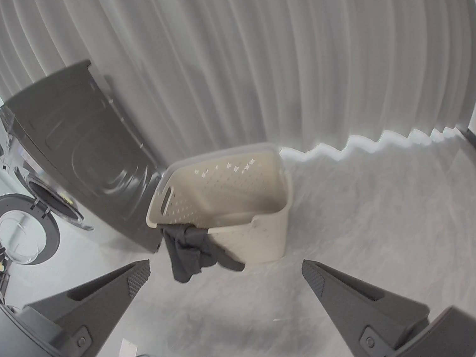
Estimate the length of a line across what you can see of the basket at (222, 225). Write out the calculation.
Actual span ≈ 38.0 cm
Endpoints: (210, 153), (230, 269)
Span in the image = √((230 - 210)² + (269 - 153)²) = 118 px
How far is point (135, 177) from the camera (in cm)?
67.9
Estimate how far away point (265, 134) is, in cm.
75.3
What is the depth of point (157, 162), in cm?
86.6
